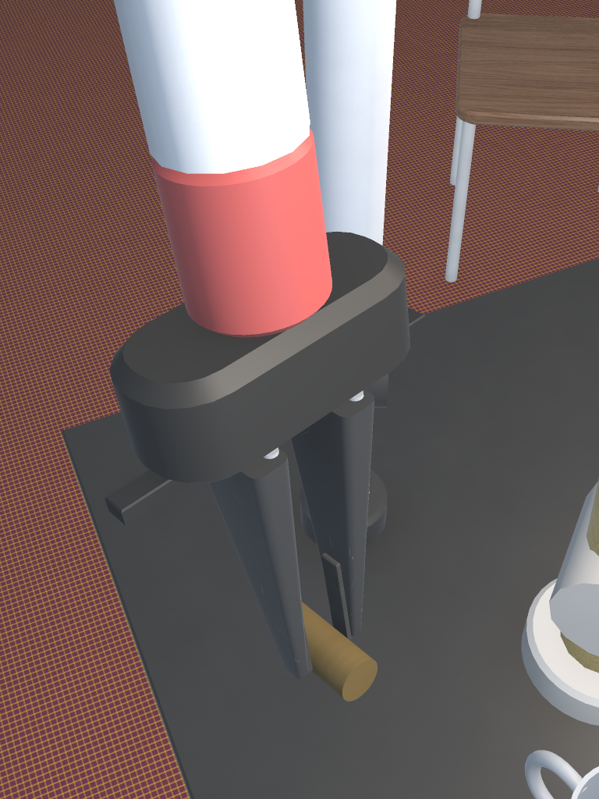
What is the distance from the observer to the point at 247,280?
259mm

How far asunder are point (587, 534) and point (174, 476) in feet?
1.423

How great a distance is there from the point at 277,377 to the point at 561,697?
522 mm

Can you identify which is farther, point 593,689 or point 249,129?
point 593,689

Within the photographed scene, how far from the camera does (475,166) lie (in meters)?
2.699

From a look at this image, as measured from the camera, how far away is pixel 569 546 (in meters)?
0.671

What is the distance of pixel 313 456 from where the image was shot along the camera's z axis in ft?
1.099

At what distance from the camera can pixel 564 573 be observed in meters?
0.644

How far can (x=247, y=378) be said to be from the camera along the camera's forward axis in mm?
266

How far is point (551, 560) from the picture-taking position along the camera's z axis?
31.84 inches

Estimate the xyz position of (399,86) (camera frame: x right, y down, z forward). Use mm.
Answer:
(294, -920, 2971)

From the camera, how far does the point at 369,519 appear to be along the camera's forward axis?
798 millimetres

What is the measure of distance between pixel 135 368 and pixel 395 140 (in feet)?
8.646

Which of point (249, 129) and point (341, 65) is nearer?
point (249, 129)

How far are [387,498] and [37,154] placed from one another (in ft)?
7.385

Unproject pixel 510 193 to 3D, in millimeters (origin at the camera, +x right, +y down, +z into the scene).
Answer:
(546, -532, 2616)

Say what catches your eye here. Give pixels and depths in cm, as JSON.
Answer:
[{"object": "cylinder", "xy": [338, 658], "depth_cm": 37.0}]

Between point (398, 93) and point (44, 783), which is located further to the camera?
point (398, 93)
